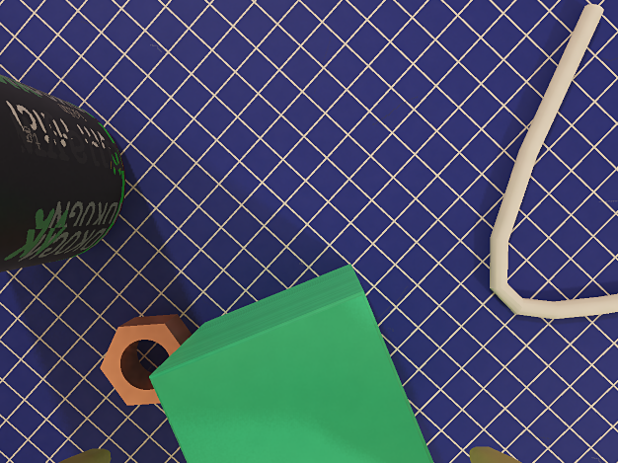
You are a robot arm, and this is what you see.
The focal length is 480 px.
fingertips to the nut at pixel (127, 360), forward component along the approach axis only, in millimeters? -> Roughly 29mm.
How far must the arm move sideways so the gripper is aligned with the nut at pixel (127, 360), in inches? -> 2.2in left to line up with the nut at pixel (127, 360).
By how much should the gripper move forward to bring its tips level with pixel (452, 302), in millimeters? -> Still 35mm.
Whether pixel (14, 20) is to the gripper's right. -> No
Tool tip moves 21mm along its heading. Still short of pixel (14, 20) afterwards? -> Yes
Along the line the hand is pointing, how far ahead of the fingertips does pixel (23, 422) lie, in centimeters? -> Roughly 3.7cm ahead of the tips.
